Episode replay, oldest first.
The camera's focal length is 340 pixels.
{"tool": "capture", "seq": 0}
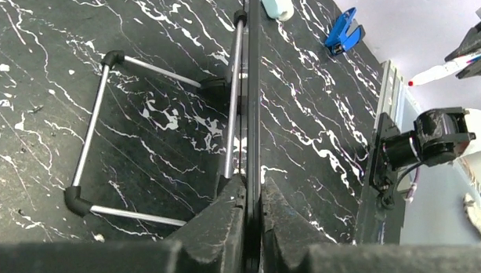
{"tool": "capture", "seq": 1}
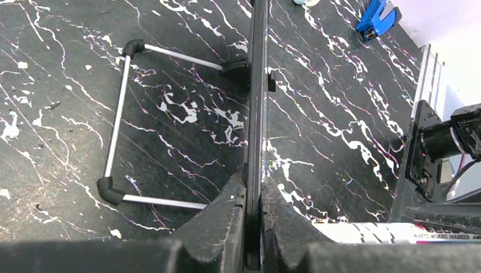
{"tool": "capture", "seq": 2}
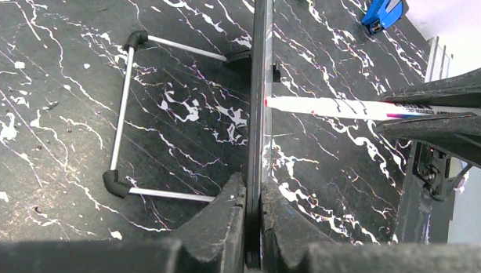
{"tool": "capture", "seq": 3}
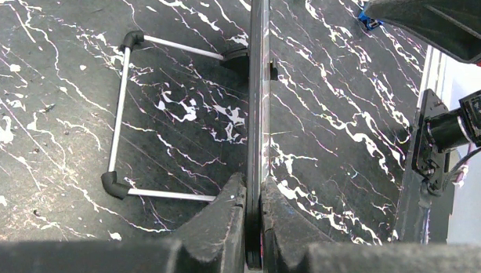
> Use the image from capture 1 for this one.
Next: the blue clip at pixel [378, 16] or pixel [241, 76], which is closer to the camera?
Pixel [241, 76].
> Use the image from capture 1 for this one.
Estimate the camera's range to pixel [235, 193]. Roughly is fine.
113mm.
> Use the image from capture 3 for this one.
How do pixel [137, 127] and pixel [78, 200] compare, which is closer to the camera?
Pixel [78, 200].
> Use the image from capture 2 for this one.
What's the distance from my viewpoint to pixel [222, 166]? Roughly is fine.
342mm.
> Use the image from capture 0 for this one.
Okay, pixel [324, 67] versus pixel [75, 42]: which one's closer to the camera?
Pixel [75, 42].
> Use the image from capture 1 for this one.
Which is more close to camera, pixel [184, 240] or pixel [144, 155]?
Pixel [184, 240].
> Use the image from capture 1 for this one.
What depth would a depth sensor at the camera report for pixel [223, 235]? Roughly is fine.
79mm.
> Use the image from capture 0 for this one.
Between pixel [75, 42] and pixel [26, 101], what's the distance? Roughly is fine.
75mm.
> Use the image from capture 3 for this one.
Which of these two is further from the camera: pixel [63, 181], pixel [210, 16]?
Pixel [210, 16].
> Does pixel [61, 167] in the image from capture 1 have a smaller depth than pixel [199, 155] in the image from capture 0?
Yep.
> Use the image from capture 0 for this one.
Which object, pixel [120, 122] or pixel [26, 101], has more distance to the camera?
Pixel [120, 122].
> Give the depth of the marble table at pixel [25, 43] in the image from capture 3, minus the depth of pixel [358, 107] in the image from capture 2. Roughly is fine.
101mm.
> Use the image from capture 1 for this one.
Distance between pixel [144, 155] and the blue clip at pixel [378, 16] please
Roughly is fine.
515mm.
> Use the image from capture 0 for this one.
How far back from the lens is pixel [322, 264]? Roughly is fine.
31mm.
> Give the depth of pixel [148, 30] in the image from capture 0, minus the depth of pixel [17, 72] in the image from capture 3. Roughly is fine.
108mm.
